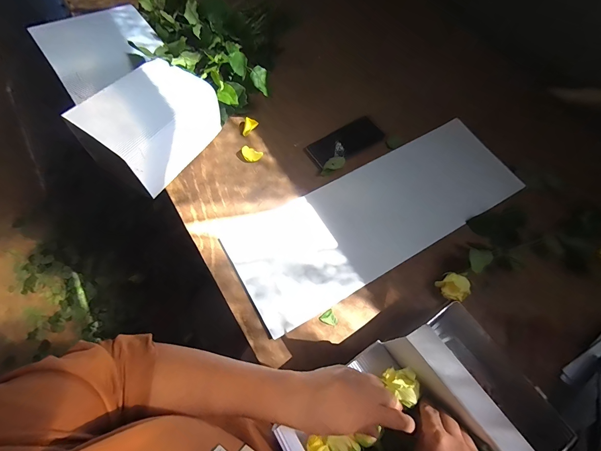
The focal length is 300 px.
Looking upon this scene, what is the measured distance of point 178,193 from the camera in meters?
0.599

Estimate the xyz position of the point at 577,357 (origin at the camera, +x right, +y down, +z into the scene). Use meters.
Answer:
(0.436, 0.208, 0.482)

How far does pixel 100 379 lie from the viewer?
0.806 ft

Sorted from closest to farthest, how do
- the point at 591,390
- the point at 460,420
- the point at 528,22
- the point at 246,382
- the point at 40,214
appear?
the point at 246,382, the point at 460,420, the point at 591,390, the point at 528,22, the point at 40,214

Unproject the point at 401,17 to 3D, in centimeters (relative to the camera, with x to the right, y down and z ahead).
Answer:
(27.6, -57.0, 84.7)

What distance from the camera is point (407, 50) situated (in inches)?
34.63

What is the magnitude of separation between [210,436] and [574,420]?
531 millimetres

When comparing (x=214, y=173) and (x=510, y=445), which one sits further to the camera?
(x=214, y=173)

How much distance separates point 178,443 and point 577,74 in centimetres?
112.8

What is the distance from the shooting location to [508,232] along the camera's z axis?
0.573 meters

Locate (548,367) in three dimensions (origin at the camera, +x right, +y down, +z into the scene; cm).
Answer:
(39.0, 22.5, 48.0)

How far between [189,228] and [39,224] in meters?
1.467

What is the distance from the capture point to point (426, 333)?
333 millimetres

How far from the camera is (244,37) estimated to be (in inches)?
26.12

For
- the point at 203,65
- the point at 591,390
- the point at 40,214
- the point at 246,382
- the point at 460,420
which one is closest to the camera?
the point at 246,382

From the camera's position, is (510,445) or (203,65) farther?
(203,65)

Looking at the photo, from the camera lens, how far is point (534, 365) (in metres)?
0.483

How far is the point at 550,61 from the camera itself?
0.821m

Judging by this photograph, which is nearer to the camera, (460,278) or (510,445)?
(510,445)

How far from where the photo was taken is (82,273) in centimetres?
137.9

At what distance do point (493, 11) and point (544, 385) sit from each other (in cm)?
89.3

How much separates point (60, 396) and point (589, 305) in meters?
0.745

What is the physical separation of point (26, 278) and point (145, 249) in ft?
1.952
